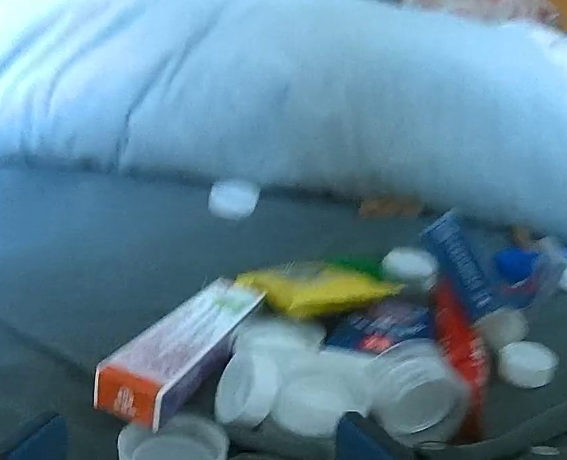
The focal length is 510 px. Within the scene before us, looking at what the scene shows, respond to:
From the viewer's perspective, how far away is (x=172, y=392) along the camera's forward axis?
18.2 centimetres

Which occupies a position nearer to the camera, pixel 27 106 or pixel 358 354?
pixel 358 354

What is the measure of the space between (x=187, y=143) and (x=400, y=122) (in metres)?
0.191

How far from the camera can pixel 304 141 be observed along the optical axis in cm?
44.7

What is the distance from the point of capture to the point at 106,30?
0.469 m

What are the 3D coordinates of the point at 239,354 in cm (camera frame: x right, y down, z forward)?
(-1.8, 5.3, 21.2)

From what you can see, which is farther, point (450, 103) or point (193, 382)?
point (450, 103)

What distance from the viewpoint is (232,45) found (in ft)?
1.527

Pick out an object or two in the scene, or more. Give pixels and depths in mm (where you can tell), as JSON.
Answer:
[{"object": "blue duvet", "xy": [193, 76], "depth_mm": 455}, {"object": "orange-and-purple carton", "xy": [180, 355], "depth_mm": 202}, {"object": "white lid", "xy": [173, 454], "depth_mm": 169}, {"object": "clear jar", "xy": [418, 389]}]

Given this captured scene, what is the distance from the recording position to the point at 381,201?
1.509 ft

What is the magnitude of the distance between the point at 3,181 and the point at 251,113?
9.70 inches

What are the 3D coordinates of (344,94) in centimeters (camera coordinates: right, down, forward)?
(5.6, -12.0, 44.0)

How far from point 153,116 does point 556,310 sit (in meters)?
0.374

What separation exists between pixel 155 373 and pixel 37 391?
6.3cm

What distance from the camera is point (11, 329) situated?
0.780ft

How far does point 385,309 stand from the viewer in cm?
26.8

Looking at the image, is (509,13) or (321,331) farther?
(509,13)

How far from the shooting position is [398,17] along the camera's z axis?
48.7 cm
